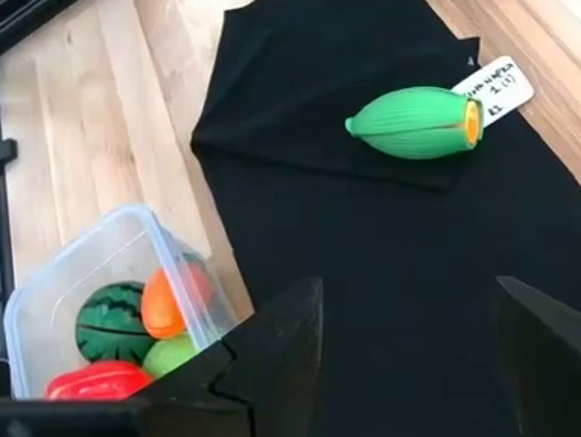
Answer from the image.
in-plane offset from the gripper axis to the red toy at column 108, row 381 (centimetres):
left 15.6, then down 13.1
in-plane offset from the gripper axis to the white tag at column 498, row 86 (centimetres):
right 8.1, then up 1.7
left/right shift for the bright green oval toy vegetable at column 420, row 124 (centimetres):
right 2.4
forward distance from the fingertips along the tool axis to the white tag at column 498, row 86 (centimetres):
25.6
